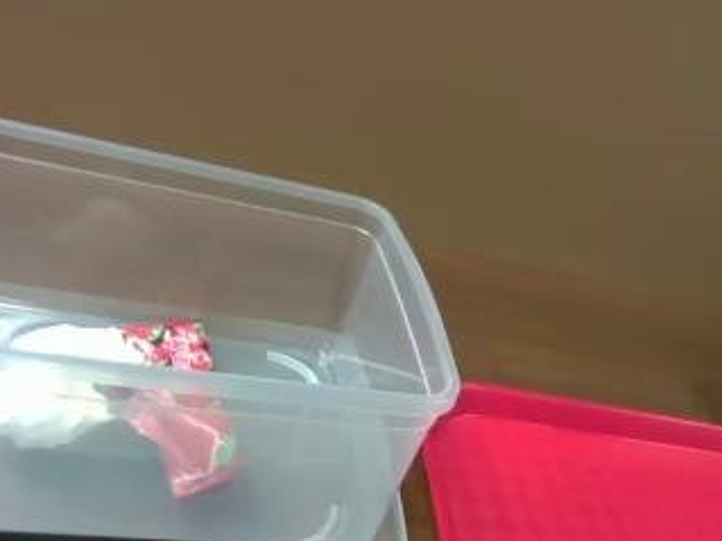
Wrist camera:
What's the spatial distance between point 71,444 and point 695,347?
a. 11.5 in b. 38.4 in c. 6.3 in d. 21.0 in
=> d.
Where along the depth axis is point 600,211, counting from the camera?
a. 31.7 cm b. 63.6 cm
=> b.
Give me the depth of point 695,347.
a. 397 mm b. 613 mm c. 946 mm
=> b.
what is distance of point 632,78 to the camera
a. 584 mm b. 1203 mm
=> a.
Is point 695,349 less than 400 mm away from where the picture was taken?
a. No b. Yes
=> a.
